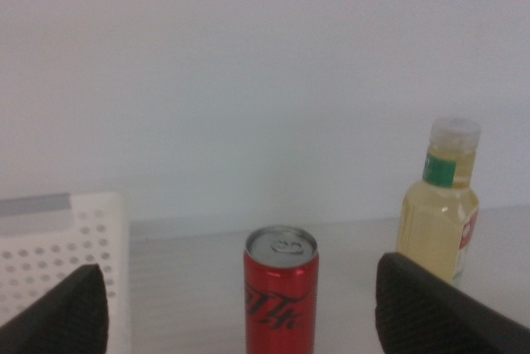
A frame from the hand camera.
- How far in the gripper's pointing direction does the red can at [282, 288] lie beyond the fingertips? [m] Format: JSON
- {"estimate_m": 0.158}
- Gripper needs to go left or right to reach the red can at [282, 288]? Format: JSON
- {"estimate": "right"}
